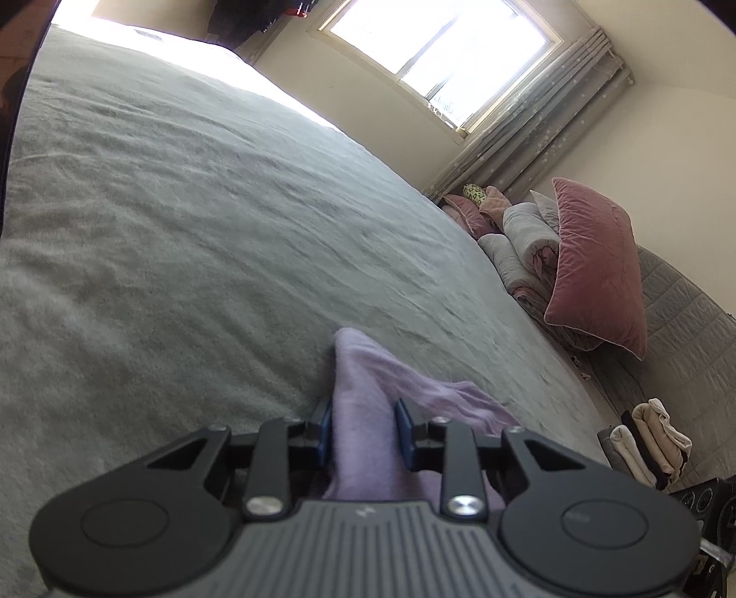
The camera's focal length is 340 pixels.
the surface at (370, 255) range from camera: 368 millimeters
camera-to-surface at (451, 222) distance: 1454 millimeters
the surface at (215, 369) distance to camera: 128 millimeters
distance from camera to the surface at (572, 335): 1151 millimeters
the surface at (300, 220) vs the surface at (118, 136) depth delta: 118 millimeters
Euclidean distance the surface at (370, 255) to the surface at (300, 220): 95 millimeters
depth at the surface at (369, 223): 447 millimeters
